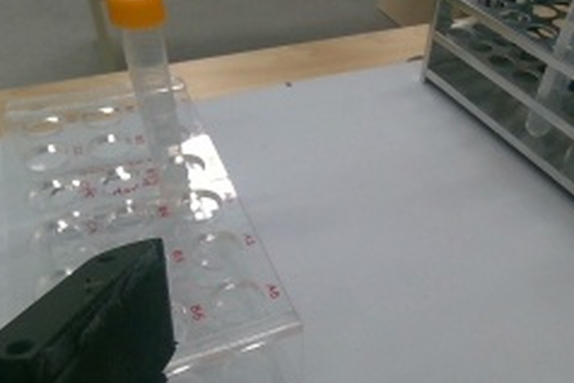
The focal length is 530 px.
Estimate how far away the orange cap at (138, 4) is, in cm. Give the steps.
Actual size ≈ 2.0 cm
Edges: (107, 4), (162, 4)
Size in pixels = 162 − 107 = 55 px
Depth = focal length × actual size ÷ size in pixels = 530 × 2.0 ÷ 55 = 19.3 cm
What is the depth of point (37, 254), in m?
0.169
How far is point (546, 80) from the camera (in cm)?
31.3
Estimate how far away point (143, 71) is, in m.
0.212
